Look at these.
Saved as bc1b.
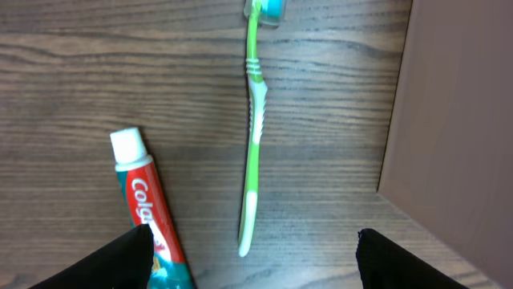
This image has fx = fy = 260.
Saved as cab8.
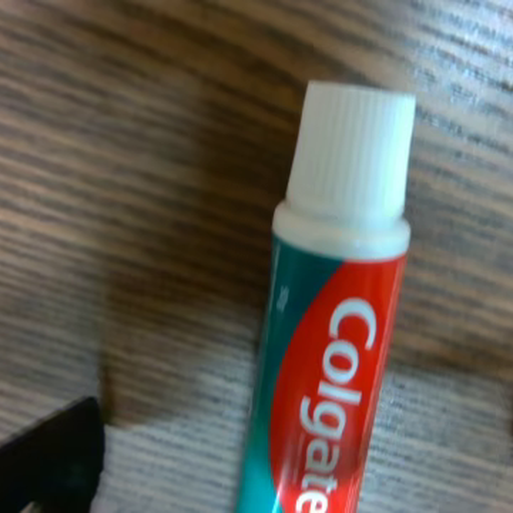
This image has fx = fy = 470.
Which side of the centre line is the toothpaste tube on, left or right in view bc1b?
left
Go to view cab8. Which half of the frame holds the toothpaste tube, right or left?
right
